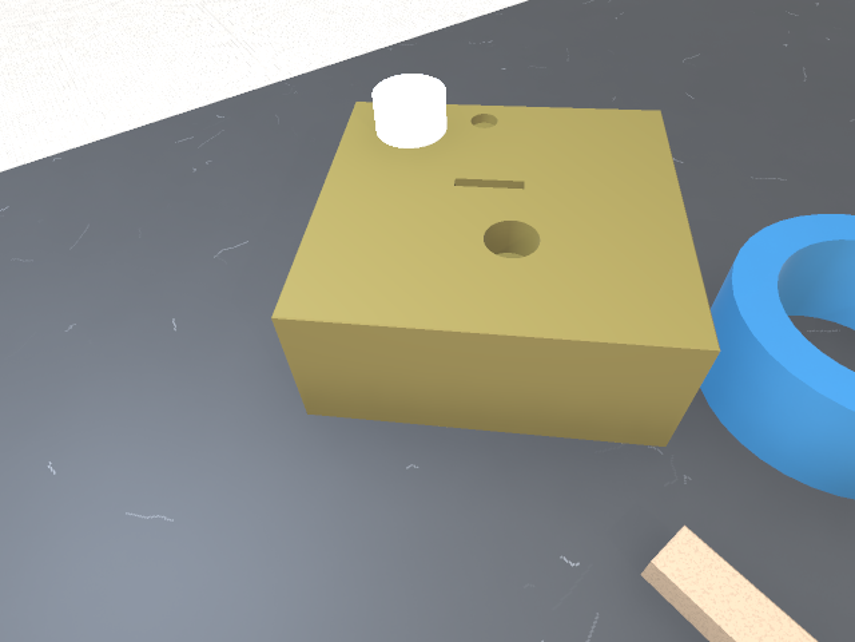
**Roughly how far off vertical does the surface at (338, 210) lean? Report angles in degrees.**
Roughly 90 degrees.

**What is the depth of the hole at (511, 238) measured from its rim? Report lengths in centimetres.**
Roughly 1.7 cm.

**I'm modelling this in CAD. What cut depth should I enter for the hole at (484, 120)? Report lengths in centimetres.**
Roughly 0.5 cm.

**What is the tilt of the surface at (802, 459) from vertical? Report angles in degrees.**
Roughly 0 degrees.

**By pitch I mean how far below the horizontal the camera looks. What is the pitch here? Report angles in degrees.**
Roughly 50 degrees.

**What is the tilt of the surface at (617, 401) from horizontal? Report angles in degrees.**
Roughly 90 degrees.

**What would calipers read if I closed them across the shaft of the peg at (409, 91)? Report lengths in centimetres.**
Roughly 3.4 cm.

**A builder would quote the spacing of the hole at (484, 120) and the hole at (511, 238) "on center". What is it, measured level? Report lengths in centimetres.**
Roughly 8.5 cm.

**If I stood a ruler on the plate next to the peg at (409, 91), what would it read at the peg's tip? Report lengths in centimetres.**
Roughly 1.8 cm.

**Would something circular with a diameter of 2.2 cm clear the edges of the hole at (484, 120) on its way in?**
No.

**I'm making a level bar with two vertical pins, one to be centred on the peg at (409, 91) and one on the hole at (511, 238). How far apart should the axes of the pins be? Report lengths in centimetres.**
Roughly 9.0 cm.

